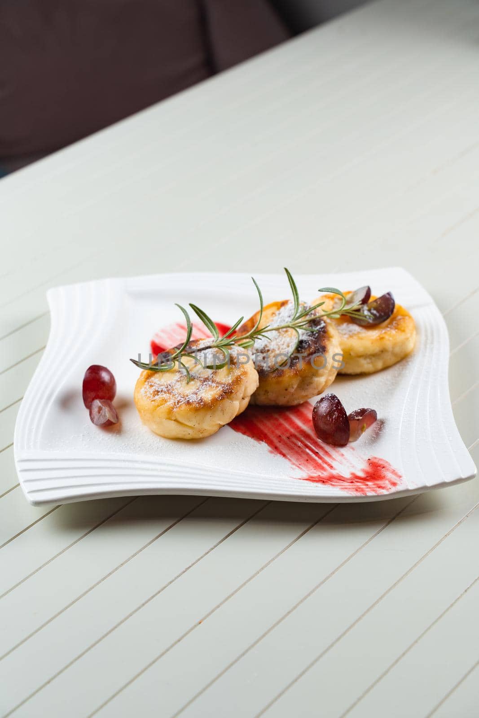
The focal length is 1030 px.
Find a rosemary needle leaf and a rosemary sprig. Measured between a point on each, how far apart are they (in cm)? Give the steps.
Rosemary needle leaf: pixel (260, 310), depth: about 61.2 cm
Rosemary sprig: pixel (252, 334), depth: about 56.6 cm
Difference in the image plane: about 1.6 cm
Depth difference = 61.2 - 56.6 = 4.6 cm
Total distance = sqrt(difference in the image plane^2 + depth difference^2) = sqrt(1.6^2 + 4.6^2) = 4.9 cm
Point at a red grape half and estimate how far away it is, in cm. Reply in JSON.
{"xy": [331, 421], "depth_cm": 54.3}
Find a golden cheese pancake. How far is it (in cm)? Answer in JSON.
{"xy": [196, 395], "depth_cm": 55.0}
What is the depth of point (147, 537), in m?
0.534
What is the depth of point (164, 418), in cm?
55.0
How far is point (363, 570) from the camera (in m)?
0.510
